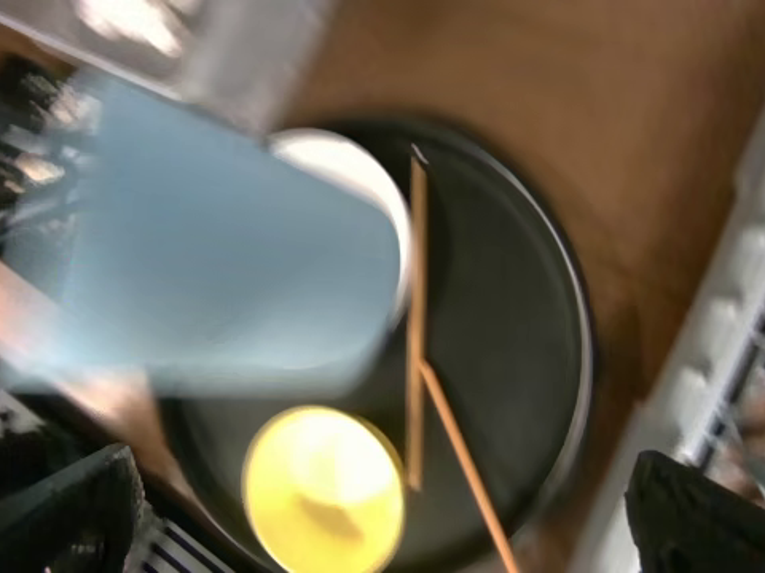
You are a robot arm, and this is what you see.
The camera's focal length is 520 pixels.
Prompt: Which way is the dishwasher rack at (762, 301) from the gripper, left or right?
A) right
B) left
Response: A) right

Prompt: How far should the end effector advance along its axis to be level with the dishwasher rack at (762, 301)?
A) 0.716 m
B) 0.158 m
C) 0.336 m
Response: B) 0.158 m

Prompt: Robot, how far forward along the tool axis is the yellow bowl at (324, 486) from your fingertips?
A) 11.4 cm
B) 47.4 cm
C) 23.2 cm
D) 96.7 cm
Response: C) 23.2 cm

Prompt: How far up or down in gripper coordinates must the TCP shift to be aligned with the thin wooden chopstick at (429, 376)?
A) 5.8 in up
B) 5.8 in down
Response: B) 5.8 in down

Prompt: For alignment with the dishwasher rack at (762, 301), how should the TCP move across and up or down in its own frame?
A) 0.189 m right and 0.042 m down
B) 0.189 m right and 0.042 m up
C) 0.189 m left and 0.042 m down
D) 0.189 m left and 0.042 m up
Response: A) 0.189 m right and 0.042 m down

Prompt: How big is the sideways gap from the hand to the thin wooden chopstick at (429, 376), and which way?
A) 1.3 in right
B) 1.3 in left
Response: A) 1.3 in right

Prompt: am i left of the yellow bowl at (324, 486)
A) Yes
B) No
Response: B) No

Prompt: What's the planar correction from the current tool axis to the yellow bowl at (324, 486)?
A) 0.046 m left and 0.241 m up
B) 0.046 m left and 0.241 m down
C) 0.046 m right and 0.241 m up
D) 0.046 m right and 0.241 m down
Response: B) 0.046 m left and 0.241 m down

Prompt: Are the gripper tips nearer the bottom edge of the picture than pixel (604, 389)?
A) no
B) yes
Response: B) yes

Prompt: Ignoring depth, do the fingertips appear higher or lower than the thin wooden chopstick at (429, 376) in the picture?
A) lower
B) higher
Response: A) lower

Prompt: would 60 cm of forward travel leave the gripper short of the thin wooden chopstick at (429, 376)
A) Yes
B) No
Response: B) No

